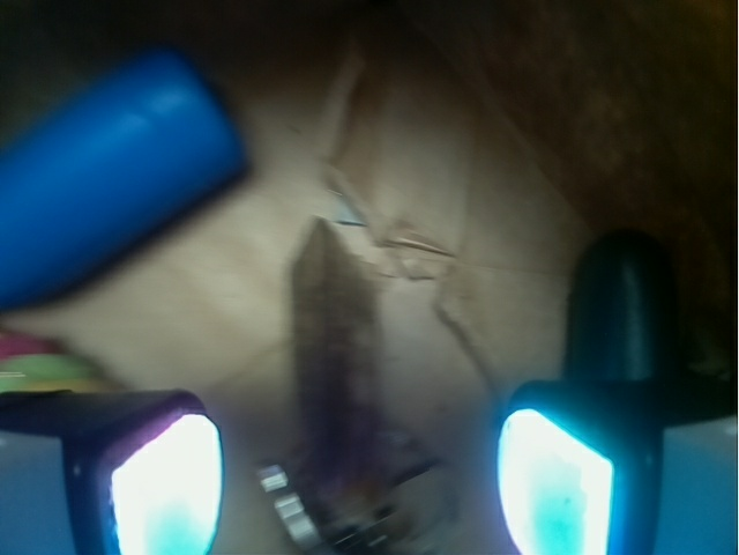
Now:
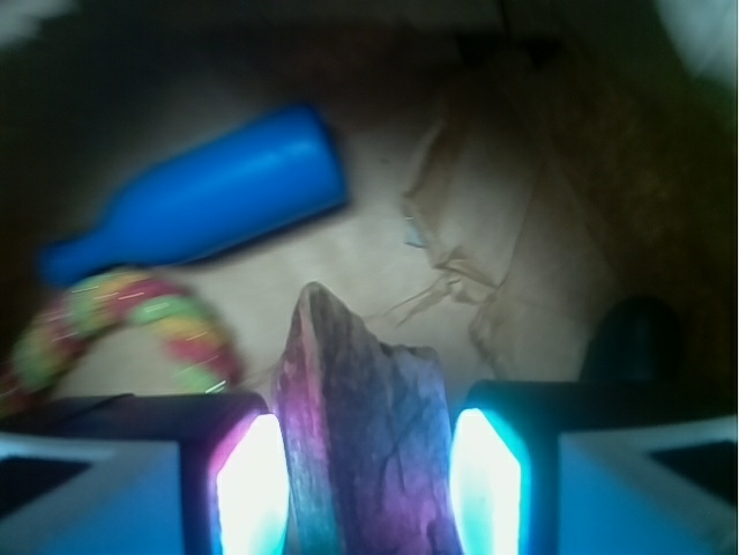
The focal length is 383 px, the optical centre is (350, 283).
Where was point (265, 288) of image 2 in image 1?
[163, 317]
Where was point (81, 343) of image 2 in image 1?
out of view
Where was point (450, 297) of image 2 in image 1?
[404, 278]
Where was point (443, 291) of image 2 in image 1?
[395, 273]
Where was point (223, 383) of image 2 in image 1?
hidden
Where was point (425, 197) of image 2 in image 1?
[350, 162]
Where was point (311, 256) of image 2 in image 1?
[218, 262]
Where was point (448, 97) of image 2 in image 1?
[355, 36]
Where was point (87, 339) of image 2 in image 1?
out of view
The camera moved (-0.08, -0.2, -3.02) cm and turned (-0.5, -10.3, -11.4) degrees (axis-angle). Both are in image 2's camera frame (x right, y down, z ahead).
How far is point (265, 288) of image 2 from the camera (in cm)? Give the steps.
Match in image 1: (163, 317)
Lens distortion: small
With the camera's turn undone = (163, 317) rotated by (0.5, 10.3, 11.4) degrees = (239, 283)
Disparity in x = 239 - 265 = -26 px
Pixels from centre = 239 - 350 = -111 px
Depth = (focal length · move right - pixels from centre · move ahead) / disparity = (383 · (-0.08) - (-111) · (-3.02)) / (-26) = (-30.64 - 335.22) / (-26) = -365.86 / (-26) = 14.1 cm
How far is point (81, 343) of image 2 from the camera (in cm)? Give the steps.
Match in image 1: out of view, so can't triangulate
Depth ≈ 13.7 cm
